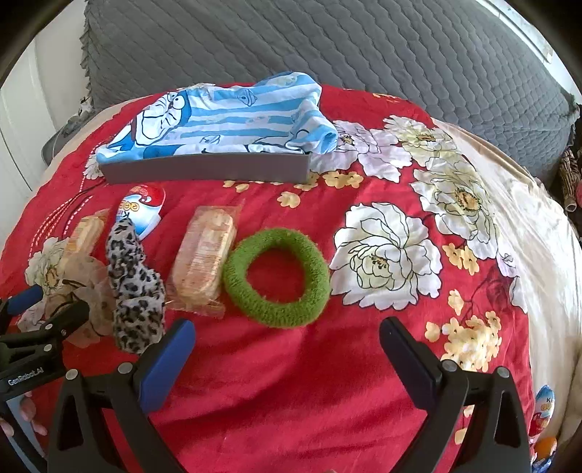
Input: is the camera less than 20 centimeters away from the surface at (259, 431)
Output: Yes
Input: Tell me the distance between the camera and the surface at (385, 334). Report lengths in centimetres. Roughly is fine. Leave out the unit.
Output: 10
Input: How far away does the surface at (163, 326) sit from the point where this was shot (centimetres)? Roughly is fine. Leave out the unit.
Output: 12
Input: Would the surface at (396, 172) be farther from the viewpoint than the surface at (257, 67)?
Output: No
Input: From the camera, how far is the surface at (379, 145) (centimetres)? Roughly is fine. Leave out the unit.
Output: 27
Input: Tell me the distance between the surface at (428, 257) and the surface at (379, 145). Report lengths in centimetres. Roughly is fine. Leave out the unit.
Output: 18
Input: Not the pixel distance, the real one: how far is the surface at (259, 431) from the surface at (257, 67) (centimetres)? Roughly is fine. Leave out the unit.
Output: 70
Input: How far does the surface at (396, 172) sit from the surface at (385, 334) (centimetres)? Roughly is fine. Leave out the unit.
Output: 21
